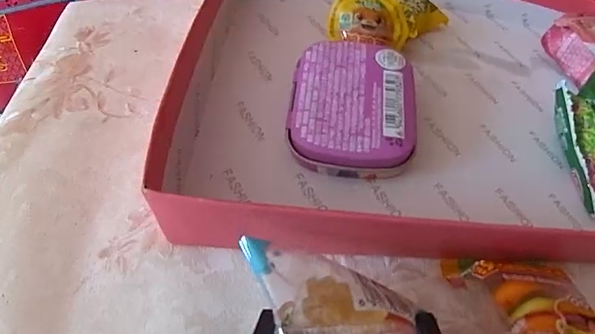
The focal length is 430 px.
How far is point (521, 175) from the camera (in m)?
0.17
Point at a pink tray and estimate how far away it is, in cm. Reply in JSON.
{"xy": [222, 176], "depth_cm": 15.3}
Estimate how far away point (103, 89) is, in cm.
17.3
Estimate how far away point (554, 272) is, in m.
0.13
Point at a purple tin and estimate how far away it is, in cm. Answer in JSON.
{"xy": [351, 119], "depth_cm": 15.2}
